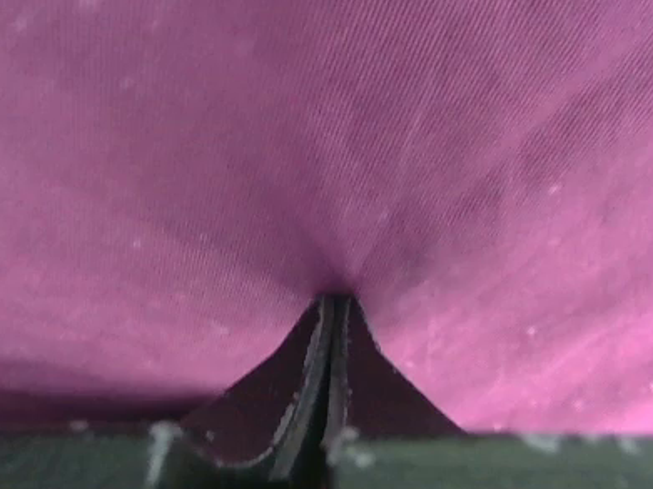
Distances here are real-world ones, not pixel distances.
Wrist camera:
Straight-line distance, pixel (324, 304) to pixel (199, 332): 3 cm.
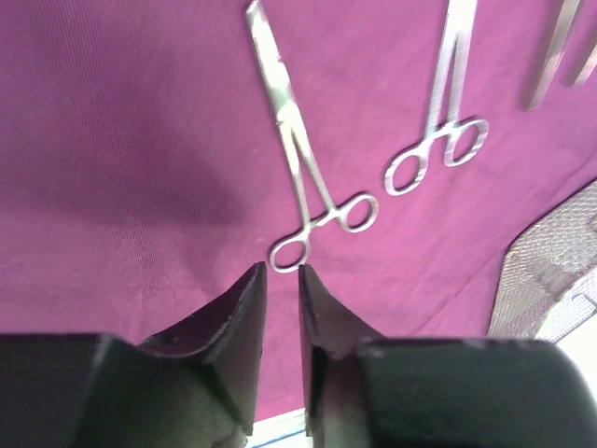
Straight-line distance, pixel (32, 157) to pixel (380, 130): 14 cm.
